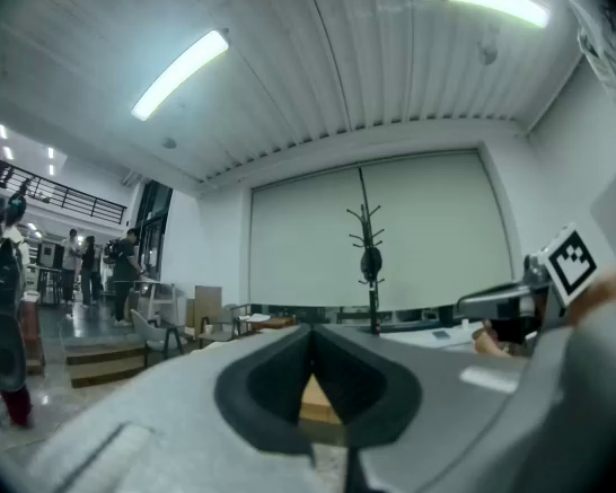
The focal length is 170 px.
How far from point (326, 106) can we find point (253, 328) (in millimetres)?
2810

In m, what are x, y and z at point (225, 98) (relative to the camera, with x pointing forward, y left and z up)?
(1.272, 0.842, 1.499)

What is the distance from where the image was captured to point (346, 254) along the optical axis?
1.965 m

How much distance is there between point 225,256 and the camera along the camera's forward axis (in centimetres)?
233.7

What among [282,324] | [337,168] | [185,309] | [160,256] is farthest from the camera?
[160,256]

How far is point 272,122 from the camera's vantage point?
169.2 cm

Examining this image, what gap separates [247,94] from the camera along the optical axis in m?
1.275

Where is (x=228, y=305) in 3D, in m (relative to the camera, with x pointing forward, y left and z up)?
(2.148, 1.087, -0.816)

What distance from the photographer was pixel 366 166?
2041mm

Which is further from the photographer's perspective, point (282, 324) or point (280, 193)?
point (280, 193)

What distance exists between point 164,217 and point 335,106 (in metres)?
4.813

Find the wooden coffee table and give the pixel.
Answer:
(317, 402)

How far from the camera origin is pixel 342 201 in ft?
6.832

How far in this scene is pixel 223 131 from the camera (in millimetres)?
1711

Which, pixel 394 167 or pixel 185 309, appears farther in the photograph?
pixel 185 309

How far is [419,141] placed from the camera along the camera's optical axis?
5.319ft

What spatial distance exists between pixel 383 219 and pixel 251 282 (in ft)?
6.381

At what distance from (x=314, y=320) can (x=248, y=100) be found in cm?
264.2
